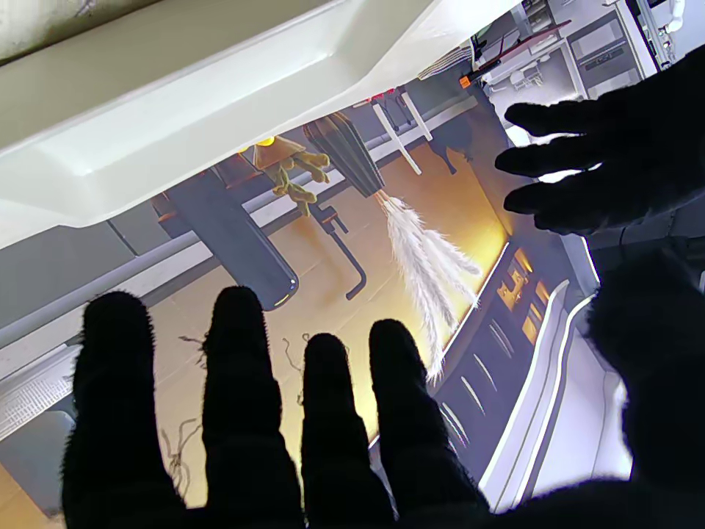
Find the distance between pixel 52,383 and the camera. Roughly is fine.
39 centimeters.

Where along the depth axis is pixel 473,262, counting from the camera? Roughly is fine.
92 centimeters.

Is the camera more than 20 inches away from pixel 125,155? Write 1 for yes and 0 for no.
0

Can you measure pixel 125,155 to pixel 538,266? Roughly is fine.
107 centimeters.

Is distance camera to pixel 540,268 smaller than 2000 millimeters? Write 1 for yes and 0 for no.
1

